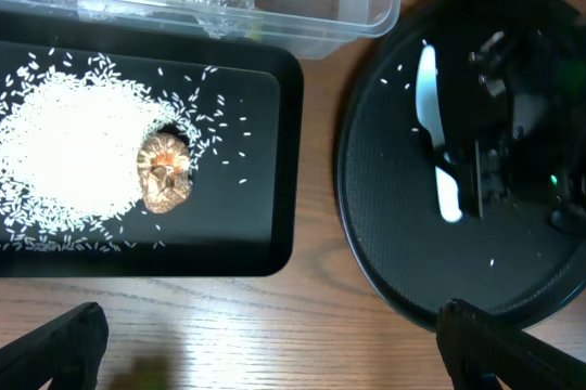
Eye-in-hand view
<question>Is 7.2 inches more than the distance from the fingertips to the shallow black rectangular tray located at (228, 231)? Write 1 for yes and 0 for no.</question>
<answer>0</answer>
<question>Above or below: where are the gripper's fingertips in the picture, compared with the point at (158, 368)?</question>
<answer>above</answer>
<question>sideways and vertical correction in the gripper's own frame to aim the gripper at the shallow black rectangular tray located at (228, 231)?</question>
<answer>left: 1.6 inches, down: 3.9 inches</answer>
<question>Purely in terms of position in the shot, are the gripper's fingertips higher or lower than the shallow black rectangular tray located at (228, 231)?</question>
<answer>lower</answer>
